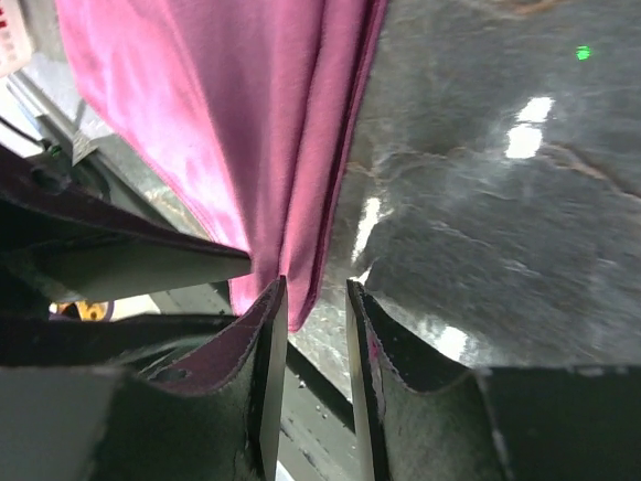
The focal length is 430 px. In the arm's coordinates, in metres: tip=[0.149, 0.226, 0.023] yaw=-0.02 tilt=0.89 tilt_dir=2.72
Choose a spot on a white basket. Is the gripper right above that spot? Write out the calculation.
White basket: at (1, 50)
Spot straight below the gripper: (346, 273)
Error right in the picture ~ -0.412 m
Error up in the picture ~ 0.033 m
Picture right, in the arm's axes = (cos(yaw), sin(yaw)) = (cos(-0.02), sin(-0.02)) = (1.000, -0.020)
Picture up, in the arm's axes = (-sin(yaw), cos(yaw)) = (0.020, 1.000)
Move = error right * picture right + error up * picture up = -0.412 * (1.000, -0.020) + 0.033 * (0.020, 1.000) = (-0.411, 0.041) m
New position = tip + move = (0.149, 0.226) + (-0.411, 0.041) = (-0.262, 0.267) m
Distance to move = sqrt((-0.411)**2 + 0.041**2) = 0.413 m
Lined up (within 0.02 m)? 0.413 >= 0.02, so no
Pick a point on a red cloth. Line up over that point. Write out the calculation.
Red cloth: at (227, 70)
Spot straight below the gripper: (346, 273)
Error right in the picture ~ -0.056 m
Error up in the picture ~ 0.064 m
Picture right, in the arm's axes = (cos(yaw), sin(yaw)) = (cos(-0.02), sin(-0.02)) = (1.000, -0.020)
Picture up, in the arm's axes = (-sin(yaw), cos(yaw)) = (0.020, 1.000)
Move = error right * picture right + error up * picture up = -0.056 * (1.000, -0.020) + 0.064 * (0.020, 1.000) = (-0.055, 0.065) m
New position = tip + move = (0.149, 0.226) + (-0.055, 0.065) = (0.094, 0.291) m
Distance to move = sqrt((-0.055)**2 + 0.065**2) = 0.085 m
Lined up before moving (within 0.02 m)? 0.085 >= 0.02, so no
